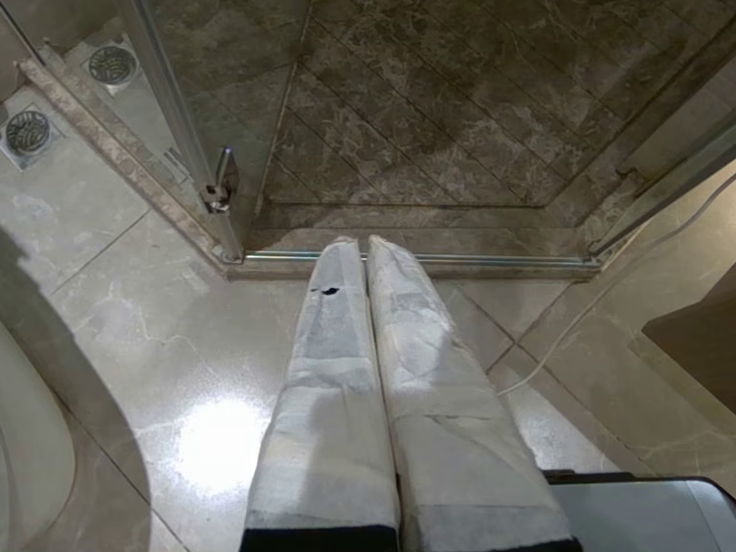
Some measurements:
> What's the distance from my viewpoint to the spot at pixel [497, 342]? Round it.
106 centimetres.
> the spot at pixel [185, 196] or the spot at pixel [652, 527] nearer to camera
The spot at pixel [652, 527].
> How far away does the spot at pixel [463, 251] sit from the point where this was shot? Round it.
108 centimetres.
